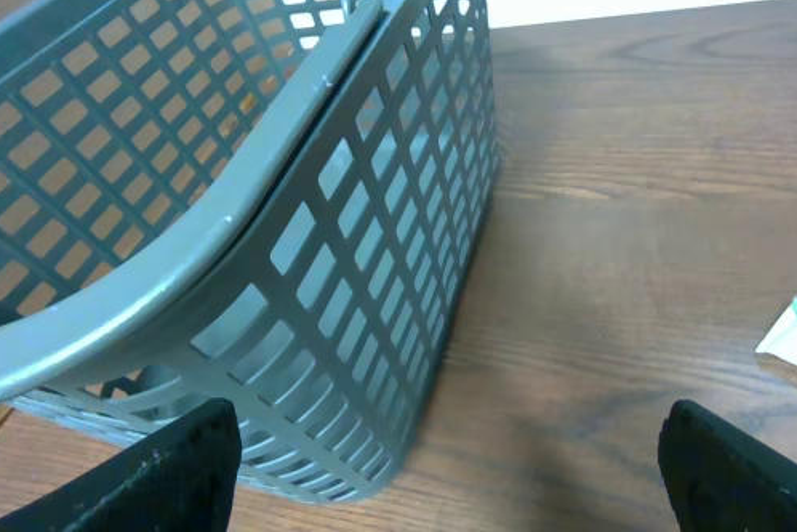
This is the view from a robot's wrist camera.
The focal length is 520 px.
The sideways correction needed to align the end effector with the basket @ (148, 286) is 7 cm left.
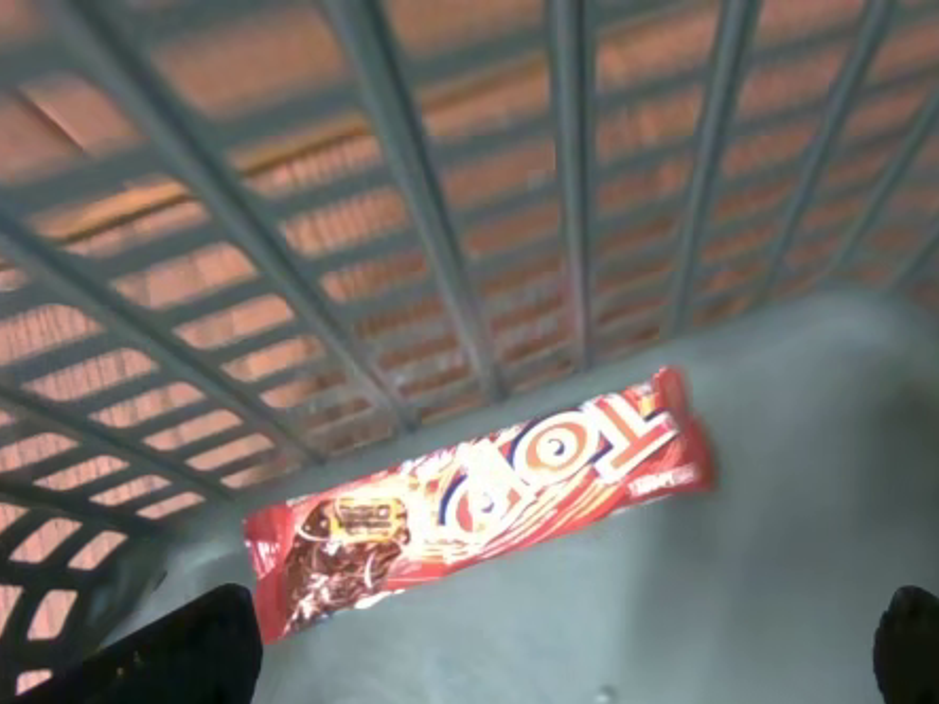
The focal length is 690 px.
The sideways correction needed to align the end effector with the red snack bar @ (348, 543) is 8 cm left.
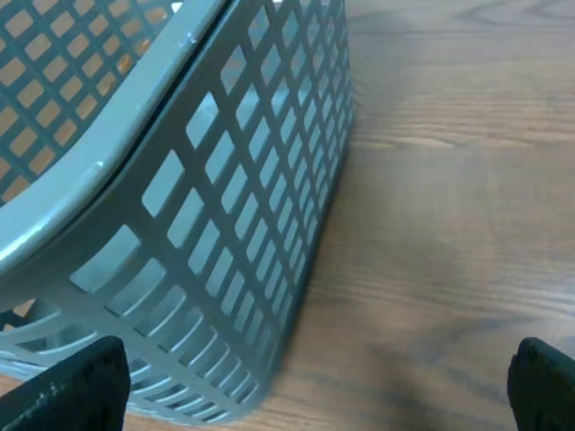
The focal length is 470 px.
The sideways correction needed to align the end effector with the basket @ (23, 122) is 25 cm left.
